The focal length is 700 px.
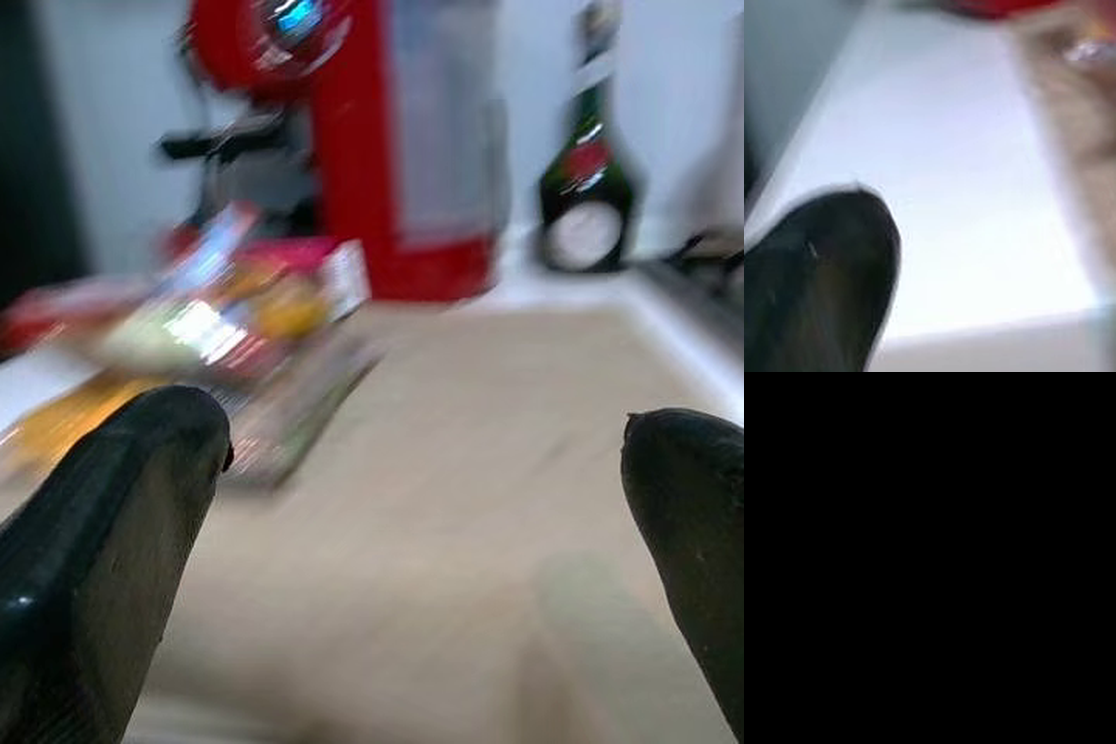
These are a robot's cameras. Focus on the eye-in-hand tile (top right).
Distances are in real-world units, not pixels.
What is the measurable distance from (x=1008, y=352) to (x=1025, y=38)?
11.29 inches

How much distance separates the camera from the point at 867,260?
94mm

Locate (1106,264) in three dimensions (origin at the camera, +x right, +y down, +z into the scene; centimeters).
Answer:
(5.5, 2.5, 21.4)

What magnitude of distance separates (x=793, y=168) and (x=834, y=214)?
23.5 cm

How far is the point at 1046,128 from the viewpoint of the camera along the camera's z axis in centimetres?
31.2

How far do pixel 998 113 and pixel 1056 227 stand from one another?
4.55 inches

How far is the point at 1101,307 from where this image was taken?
20.0 cm

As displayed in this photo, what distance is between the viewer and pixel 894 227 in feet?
0.351

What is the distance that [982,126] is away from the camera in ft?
1.077

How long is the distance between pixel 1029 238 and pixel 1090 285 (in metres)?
0.033

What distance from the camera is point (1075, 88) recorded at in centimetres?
34.7

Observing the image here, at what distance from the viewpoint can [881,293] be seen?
10.0 centimetres

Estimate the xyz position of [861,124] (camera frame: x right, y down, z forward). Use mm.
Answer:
(-32, -30, 355)

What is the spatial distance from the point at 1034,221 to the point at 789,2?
61.3 cm

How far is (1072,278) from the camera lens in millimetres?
213

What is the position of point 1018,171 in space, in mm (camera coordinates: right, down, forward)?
(36, -6, 280)

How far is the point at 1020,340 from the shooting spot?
0.203 metres
